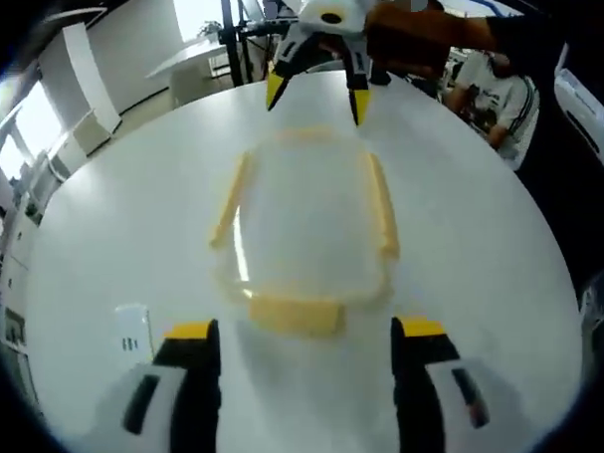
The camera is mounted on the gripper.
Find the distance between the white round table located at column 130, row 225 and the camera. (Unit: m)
About 0.204 meters

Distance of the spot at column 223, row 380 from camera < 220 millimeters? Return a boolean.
True

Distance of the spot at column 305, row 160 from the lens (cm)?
About 23.7 centimeters

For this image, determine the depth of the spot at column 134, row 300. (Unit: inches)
About 6.1 inches

